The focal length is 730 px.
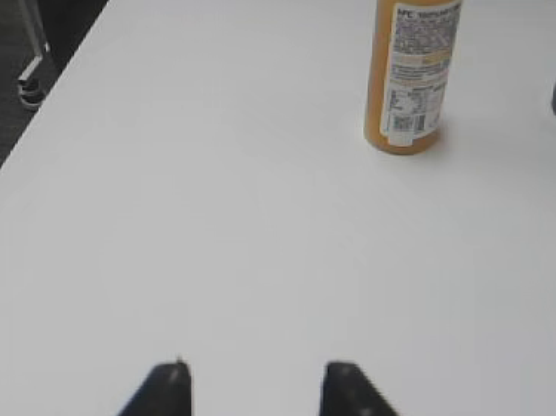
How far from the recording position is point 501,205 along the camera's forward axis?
488 mm

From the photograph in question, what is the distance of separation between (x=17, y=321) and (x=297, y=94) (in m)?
0.279

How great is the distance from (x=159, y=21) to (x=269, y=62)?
11.7 cm

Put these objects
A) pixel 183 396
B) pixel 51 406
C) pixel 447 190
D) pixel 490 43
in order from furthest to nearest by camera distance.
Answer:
pixel 490 43 → pixel 447 190 → pixel 51 406 → pixel 183 396

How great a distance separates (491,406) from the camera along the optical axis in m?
0.384

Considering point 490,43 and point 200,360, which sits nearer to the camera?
point 200,360

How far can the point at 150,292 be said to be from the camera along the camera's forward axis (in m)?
0.433

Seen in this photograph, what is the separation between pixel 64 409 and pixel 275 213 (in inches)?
7.21

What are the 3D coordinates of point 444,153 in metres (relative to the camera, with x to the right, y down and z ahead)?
(0.118, -0.039, 0.525)

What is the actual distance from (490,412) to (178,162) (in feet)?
0.869

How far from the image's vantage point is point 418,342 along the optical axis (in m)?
0.411

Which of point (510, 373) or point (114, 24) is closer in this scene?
point (510, 373)

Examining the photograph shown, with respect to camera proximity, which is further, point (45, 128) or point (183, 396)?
point (45, 128)

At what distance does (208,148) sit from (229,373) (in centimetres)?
19.0

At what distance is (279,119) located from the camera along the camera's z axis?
55.3cm

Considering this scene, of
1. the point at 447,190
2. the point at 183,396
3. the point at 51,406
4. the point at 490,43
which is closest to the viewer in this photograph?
the point at 183,396

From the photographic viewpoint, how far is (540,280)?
17.45 inches

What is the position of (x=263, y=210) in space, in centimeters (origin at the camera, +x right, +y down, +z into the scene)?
(-1.0, 0.2, 48.4)

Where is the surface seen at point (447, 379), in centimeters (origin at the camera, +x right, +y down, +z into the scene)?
(9.0, 9.2, 39.5)

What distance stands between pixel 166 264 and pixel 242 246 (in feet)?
0.162

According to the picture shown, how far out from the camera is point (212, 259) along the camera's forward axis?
0.452 meters

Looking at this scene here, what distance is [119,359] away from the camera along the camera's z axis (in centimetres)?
40.0

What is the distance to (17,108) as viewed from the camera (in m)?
1.642
